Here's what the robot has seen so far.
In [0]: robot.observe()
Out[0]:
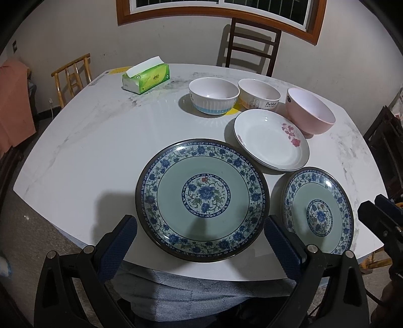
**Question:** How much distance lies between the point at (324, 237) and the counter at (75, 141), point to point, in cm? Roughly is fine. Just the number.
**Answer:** 58

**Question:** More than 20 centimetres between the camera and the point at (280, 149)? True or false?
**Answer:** True

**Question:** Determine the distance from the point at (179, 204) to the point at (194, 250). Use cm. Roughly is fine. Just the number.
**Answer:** 7

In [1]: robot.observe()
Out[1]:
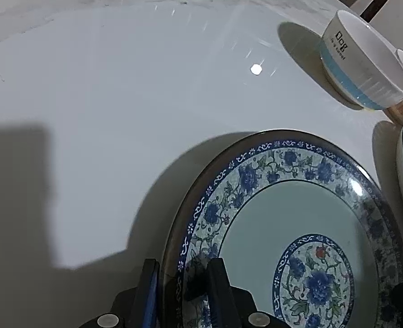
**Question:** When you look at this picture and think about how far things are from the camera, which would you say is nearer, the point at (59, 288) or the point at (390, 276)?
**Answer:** point at (59, 288)

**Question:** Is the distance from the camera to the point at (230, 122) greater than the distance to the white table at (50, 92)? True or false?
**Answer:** True

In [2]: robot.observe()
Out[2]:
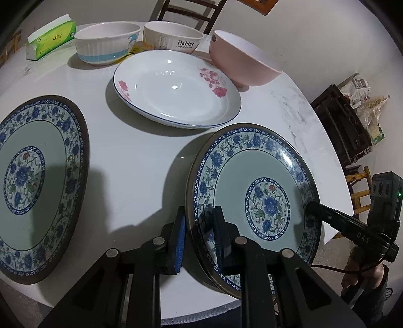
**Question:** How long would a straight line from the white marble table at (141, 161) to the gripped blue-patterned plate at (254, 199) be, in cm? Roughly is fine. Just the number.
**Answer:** 12

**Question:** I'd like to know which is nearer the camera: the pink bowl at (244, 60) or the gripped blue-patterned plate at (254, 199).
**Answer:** gripped blue-patterned plate

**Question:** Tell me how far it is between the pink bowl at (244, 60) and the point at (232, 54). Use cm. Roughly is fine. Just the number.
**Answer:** 2

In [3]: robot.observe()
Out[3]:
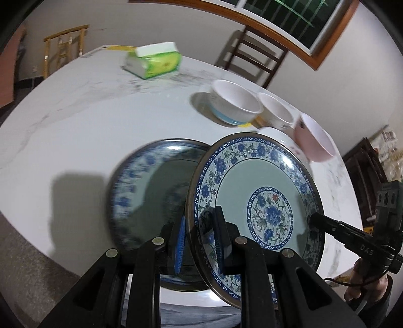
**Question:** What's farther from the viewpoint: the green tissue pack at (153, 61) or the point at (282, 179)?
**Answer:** green tissue pack at (153, 61)

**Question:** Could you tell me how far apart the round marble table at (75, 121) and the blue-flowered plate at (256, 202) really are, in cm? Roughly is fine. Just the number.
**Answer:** 31

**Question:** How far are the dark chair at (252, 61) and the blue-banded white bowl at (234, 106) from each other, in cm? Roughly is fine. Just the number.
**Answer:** 90

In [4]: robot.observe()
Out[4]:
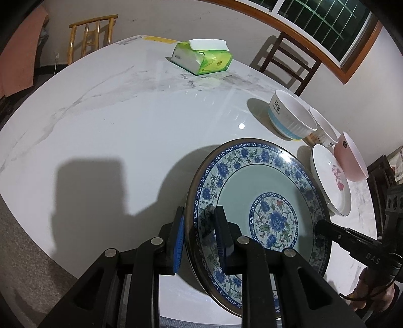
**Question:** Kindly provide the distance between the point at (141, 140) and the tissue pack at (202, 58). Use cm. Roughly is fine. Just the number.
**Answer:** 24

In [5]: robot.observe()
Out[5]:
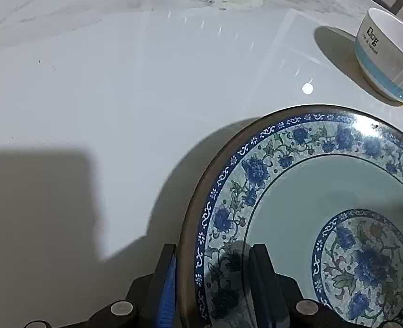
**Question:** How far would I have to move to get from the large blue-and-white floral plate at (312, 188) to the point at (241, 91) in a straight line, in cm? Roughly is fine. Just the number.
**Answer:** 9

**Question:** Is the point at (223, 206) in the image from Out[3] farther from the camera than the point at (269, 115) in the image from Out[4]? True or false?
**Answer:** False

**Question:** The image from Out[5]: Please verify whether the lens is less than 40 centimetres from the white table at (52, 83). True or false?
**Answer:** True

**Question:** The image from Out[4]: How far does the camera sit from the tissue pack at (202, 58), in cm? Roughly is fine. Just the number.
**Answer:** 27

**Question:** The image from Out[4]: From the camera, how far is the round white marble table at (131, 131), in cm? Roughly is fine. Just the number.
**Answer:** 18

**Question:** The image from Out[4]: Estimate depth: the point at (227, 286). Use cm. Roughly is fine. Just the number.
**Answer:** 10

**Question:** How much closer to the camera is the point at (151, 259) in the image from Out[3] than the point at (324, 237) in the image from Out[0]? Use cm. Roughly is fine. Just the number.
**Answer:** 13

